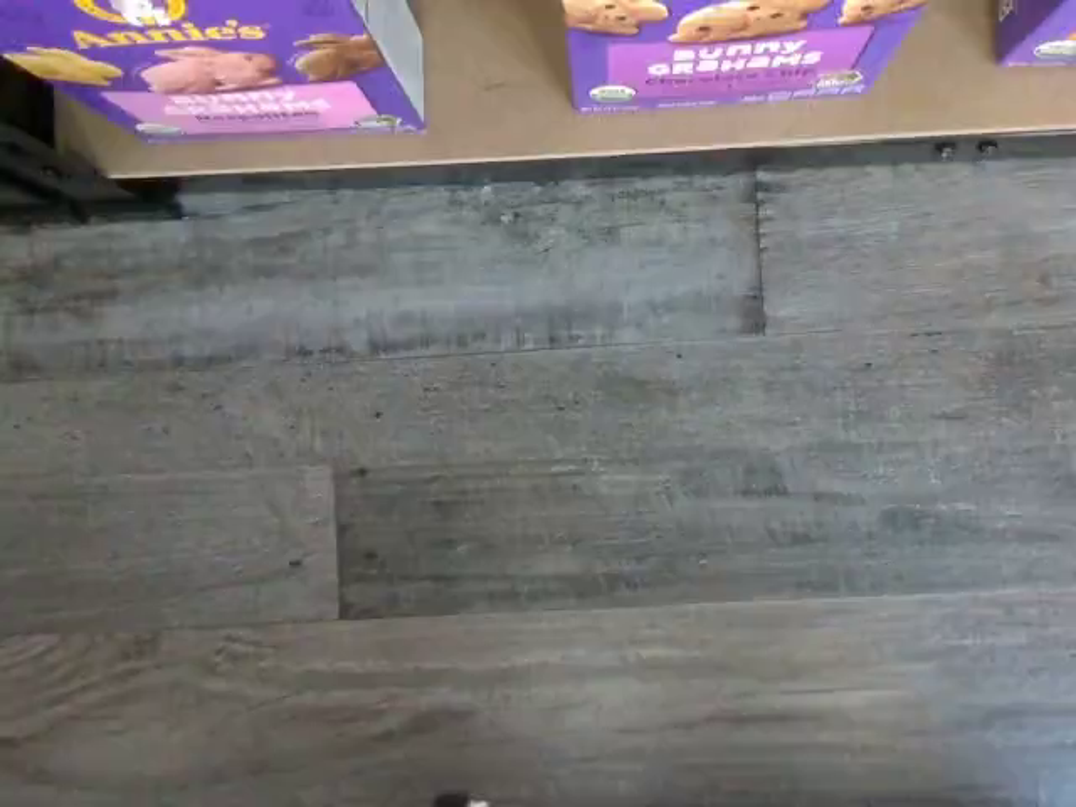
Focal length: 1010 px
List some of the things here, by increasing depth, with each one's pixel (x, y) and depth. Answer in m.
1. purple cracker box: [158, 69]; 0.388 m
2. purple cracker box: [624, 54]; 0.416 m
3. brown shelf: [496, 69]; 0.493 m

